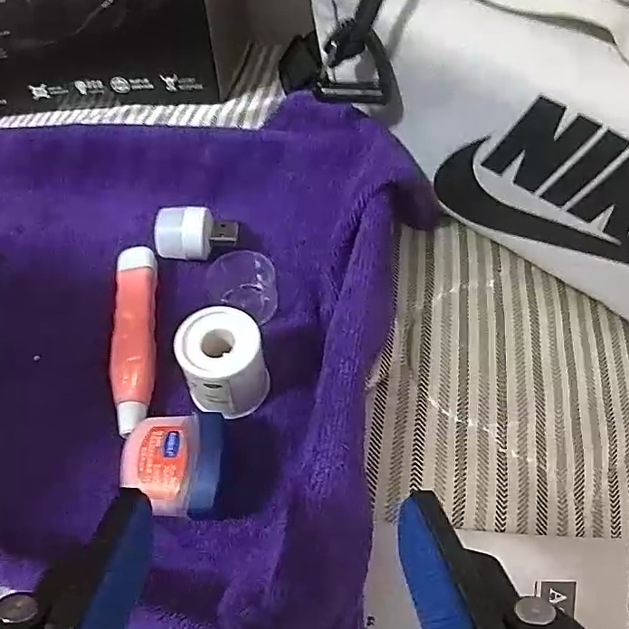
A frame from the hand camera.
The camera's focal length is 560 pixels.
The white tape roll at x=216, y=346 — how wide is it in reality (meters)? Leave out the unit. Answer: 0.026
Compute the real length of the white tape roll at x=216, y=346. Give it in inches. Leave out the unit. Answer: 1.6
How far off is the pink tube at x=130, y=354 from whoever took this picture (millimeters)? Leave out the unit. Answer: 206
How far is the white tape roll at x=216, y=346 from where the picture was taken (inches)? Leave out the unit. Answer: 7.5
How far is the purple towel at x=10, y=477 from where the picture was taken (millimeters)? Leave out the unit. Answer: 196
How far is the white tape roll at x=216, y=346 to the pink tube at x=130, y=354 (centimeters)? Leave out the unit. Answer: 3.8
